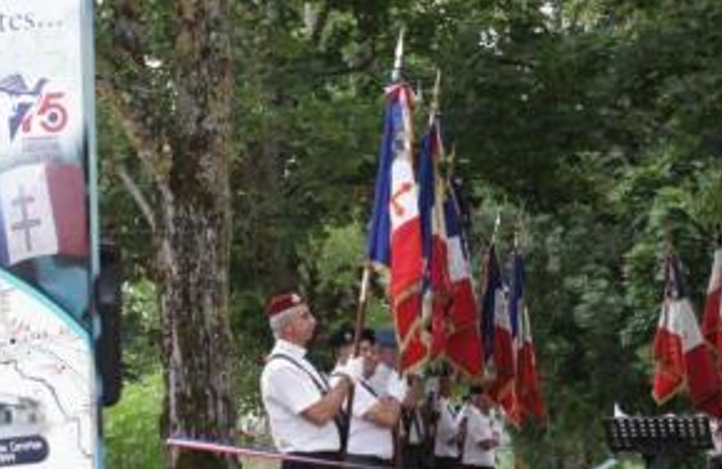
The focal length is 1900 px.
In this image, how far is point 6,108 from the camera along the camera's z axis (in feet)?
23.8

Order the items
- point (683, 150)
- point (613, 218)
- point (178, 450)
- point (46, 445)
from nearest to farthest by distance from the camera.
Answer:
point (46, 445) → point (178, 450) → point (683, 150) → point (613, 218)

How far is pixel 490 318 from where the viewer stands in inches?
846

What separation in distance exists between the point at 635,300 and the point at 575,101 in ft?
26.7

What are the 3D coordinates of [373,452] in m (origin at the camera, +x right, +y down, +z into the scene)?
(0.09, 1.58, 13.76)

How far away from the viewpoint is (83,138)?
23.5ft

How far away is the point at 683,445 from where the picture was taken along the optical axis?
11.3m

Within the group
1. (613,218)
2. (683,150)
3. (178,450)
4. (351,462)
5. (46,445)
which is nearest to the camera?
(46,445)

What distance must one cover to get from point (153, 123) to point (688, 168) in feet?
27.1

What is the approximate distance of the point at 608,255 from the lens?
2928 cm

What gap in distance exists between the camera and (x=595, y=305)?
28084 mm

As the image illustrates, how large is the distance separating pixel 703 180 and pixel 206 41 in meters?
11.3

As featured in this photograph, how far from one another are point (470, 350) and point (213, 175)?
283 inches

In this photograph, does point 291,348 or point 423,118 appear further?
point 423,118

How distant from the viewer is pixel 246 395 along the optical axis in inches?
979

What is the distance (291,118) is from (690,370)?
5101 millimetres

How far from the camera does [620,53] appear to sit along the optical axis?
57.8 feet

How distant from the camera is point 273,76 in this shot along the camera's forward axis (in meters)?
19.7

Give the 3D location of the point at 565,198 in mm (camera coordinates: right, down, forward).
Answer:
(2388, -426, 22144)

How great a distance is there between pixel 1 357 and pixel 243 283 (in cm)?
1516

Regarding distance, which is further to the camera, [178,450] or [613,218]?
[613,218]

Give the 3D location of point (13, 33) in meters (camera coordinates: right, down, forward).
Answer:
(-1.29, -0.75, 7.27)
